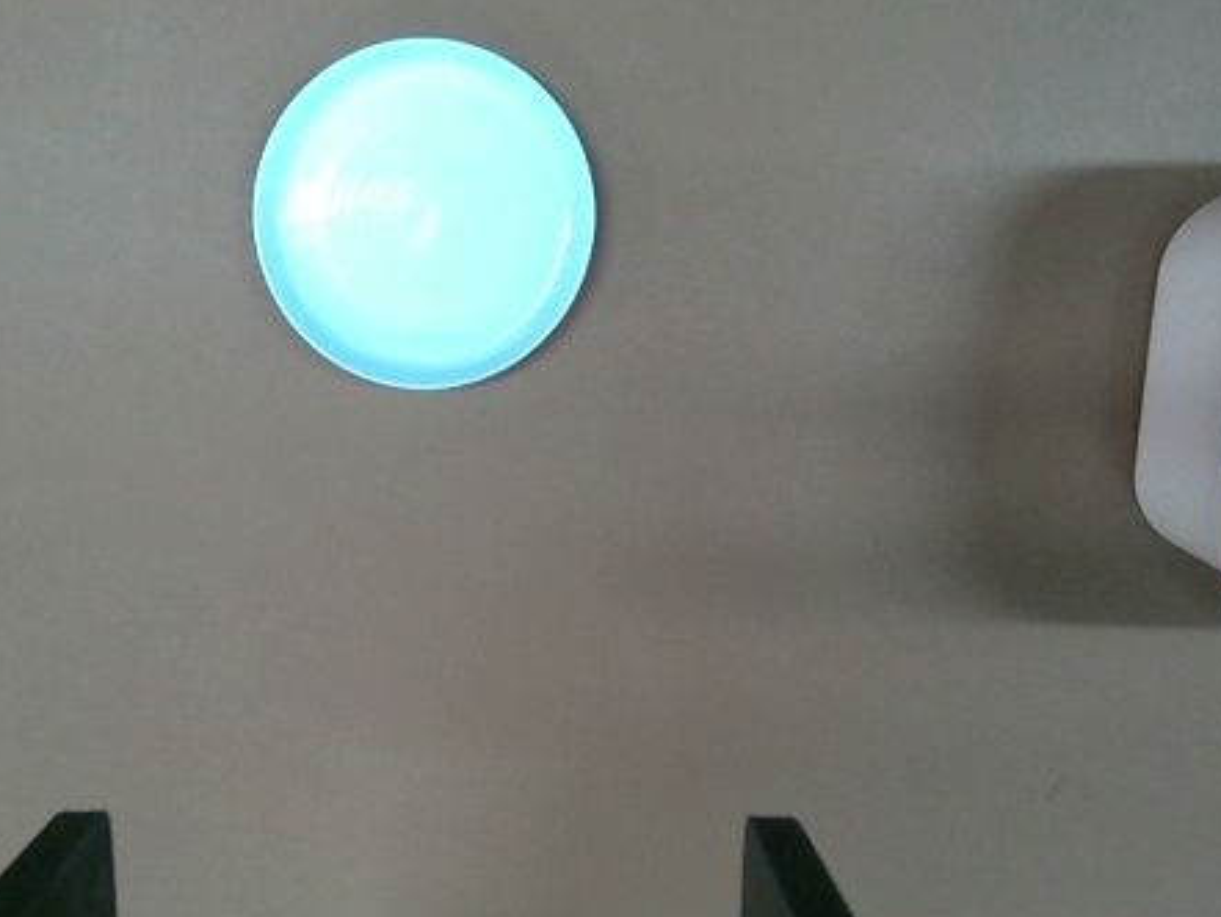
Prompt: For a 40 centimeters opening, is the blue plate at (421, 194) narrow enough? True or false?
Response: True

